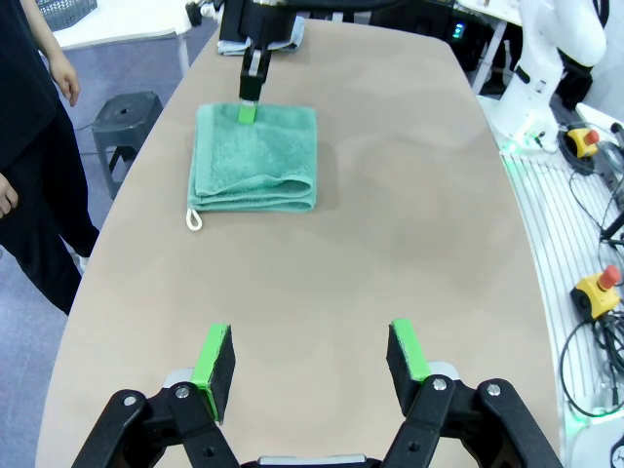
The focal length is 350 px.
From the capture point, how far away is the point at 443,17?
1516 millimetres

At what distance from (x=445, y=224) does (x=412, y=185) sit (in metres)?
0.08

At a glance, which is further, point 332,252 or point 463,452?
point 332,252

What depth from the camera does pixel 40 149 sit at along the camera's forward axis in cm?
63.3

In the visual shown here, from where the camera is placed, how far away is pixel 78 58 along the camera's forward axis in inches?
91.91

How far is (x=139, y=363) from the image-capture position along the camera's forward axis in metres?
0.33

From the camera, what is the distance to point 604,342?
19.80 inches

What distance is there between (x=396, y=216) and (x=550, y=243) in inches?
17.04

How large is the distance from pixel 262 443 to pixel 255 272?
0.19m

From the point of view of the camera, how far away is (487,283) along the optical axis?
413 mm

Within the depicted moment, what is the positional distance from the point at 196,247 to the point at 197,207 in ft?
0.19

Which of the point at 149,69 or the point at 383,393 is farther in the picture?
the point at 149,69

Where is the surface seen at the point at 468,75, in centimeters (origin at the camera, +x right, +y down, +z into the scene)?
(103.7, -108.3, 199.6)

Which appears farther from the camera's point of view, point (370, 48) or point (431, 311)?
point (370, 48)

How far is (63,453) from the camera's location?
26.1 centimetres

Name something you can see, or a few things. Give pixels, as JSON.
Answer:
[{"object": "dark mesh basket", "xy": [64, 11]}]

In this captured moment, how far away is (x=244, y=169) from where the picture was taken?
0.45 meters

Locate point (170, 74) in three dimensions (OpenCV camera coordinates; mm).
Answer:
(-982, -1156, 2152)
